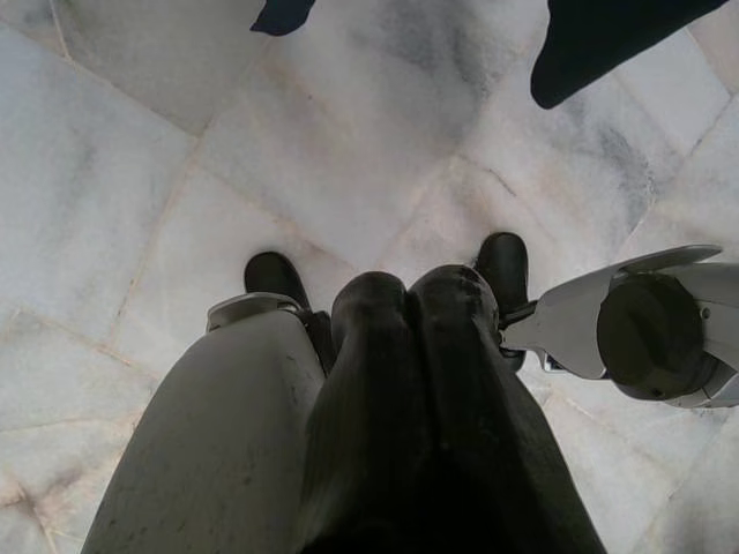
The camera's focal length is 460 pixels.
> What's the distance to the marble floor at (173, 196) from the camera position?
57.1 cm
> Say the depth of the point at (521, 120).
62.0 cm
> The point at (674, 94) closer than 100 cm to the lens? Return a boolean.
True
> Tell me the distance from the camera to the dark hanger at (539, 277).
Dark hanger not found
